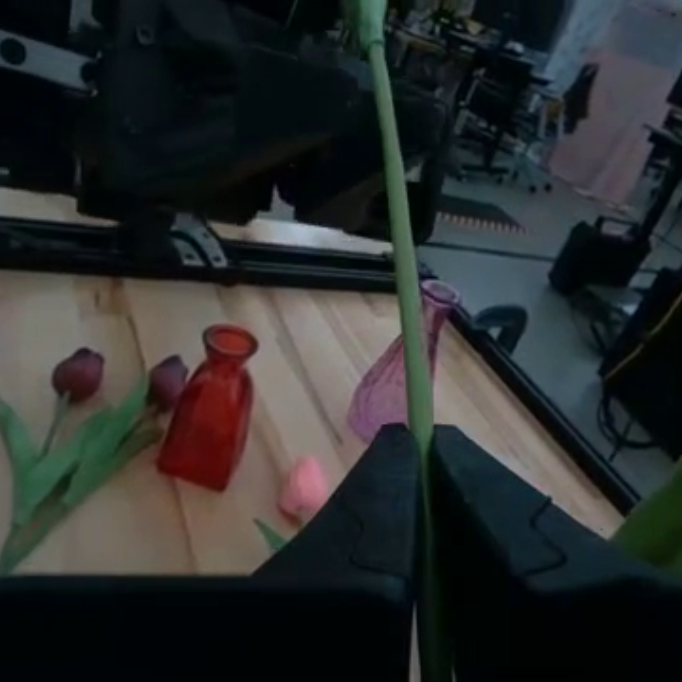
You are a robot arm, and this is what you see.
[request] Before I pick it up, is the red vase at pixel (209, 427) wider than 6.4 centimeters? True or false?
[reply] False.
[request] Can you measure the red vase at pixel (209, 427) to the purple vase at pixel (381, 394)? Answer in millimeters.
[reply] 161 millimeters.
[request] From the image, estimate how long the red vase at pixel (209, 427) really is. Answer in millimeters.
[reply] 113 millimeters.
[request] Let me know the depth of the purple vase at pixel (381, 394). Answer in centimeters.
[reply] 52.2 centimeters.
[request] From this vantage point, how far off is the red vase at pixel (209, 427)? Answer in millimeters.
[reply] 415 millimeters.
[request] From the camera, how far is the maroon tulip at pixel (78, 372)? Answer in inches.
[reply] 17.9 inches.
